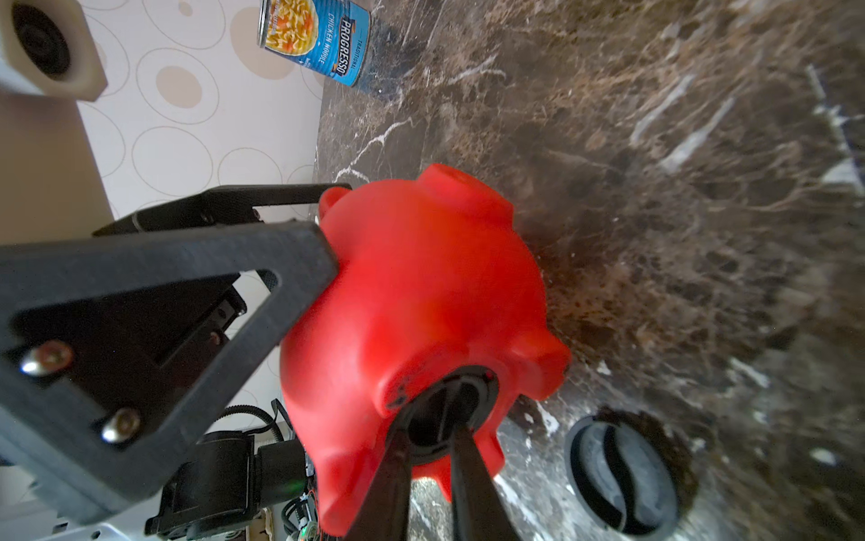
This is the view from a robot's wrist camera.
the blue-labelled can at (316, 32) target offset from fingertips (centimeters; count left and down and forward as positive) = [+13.1, -15.8, +35.0]
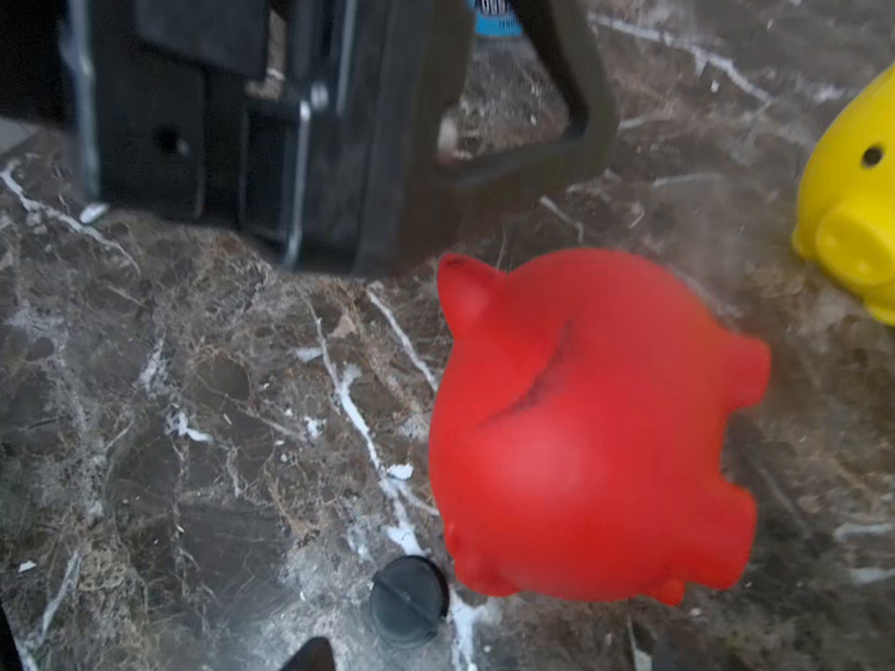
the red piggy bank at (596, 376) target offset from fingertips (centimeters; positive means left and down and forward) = [-2.6, -3.8, +5.0]
